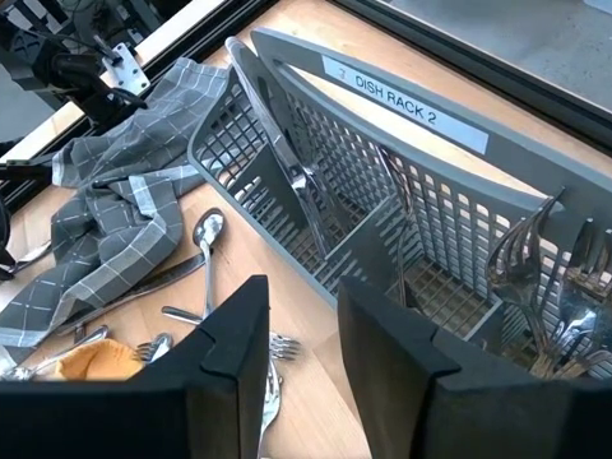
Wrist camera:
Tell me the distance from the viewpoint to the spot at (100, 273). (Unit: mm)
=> 431 mm
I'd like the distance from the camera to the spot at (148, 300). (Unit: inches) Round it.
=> 18 in
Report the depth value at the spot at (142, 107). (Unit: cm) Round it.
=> 59 cm
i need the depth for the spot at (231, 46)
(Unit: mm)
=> 296 mm
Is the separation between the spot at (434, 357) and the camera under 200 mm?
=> yes
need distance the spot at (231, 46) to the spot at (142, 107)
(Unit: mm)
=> 349 mm
